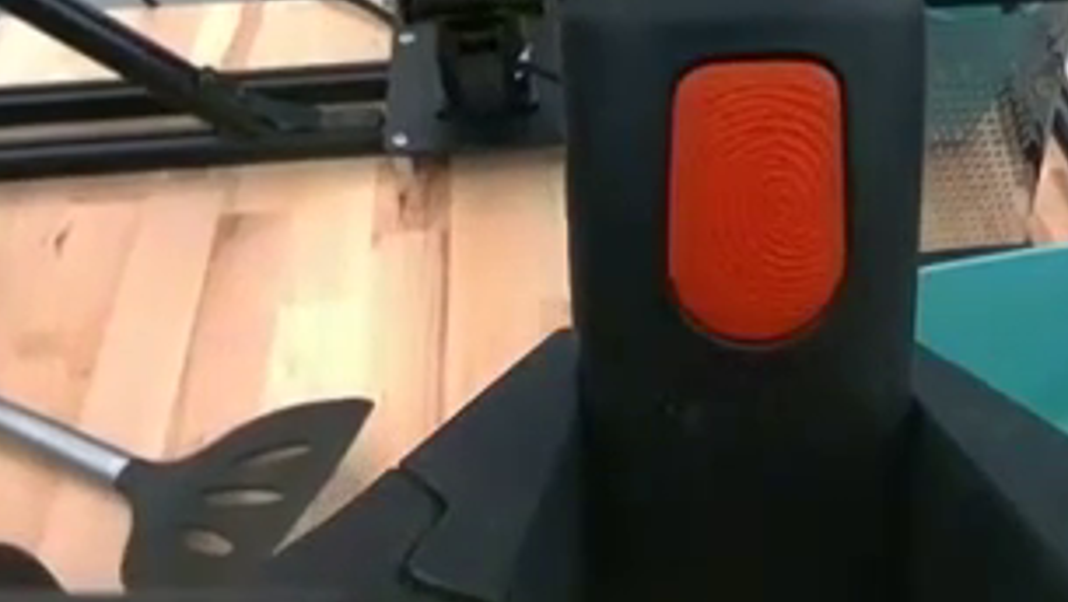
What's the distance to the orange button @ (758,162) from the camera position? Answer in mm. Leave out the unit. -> 79
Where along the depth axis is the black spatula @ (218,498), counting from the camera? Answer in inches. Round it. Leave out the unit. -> 20
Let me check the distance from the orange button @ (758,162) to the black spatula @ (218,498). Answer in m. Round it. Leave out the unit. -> 0.50
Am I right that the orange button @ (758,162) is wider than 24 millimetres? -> No
